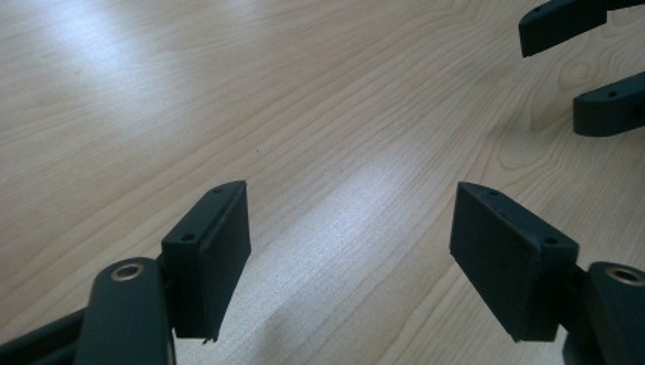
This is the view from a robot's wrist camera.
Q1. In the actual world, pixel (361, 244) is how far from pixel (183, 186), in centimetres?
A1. Around 10 centimetres, point to point.

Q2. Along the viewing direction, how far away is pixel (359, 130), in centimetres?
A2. Somewhere near 20 centimetres.

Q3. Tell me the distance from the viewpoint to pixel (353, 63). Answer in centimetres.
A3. Around 24 centimetres.

